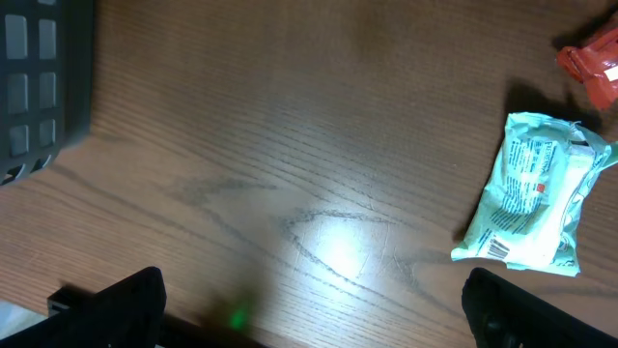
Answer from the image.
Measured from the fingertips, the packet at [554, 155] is 18.8 centimeters away.
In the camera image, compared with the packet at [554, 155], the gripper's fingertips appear lower.
